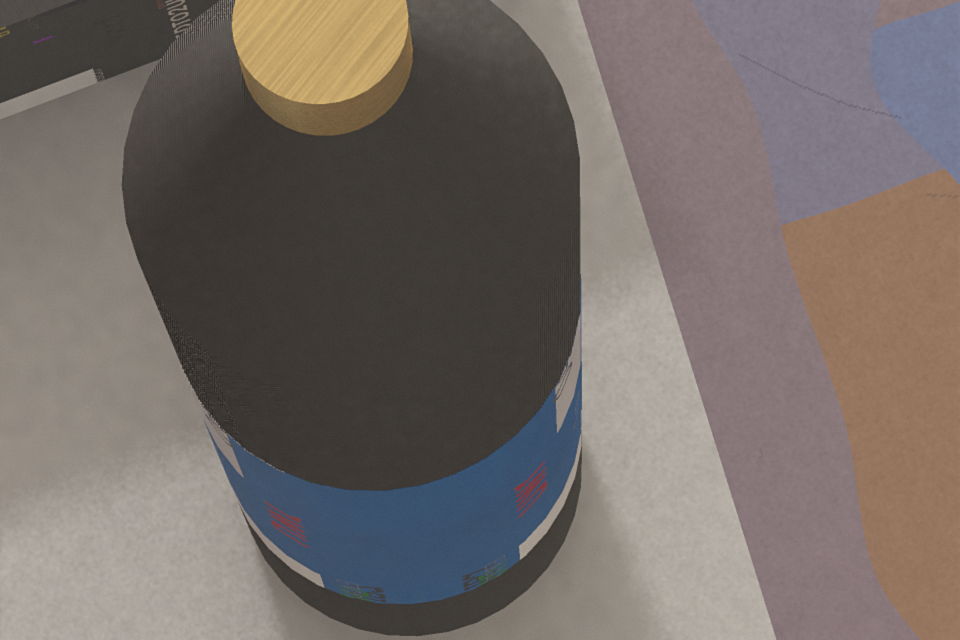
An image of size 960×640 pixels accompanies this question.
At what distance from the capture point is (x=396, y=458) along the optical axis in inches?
27.50

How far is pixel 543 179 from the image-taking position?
0.65 meters

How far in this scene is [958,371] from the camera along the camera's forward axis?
0.89 metres

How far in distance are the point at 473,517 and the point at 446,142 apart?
0.17m

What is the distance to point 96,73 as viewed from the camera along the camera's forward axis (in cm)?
90.9

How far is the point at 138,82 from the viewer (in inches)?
36.06

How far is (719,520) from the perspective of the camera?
0.88 m

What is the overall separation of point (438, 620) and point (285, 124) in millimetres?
283

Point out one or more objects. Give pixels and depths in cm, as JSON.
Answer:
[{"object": "bottle", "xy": [373, 292], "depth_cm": 63.0}]

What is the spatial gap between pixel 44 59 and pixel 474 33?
271mm

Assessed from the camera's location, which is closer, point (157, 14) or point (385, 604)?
point (385, 604)

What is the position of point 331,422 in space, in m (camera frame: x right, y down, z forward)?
(-0.029, 0.020, 0.670)

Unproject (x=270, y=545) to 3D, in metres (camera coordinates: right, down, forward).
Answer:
(-0.050, 0.054, 0.830)

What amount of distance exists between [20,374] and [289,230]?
28.8 centimetres

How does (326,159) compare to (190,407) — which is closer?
(326,159)

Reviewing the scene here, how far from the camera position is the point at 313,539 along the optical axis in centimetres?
78.2

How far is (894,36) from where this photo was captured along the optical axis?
2.997 ft

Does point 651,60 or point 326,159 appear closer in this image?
point 326,159
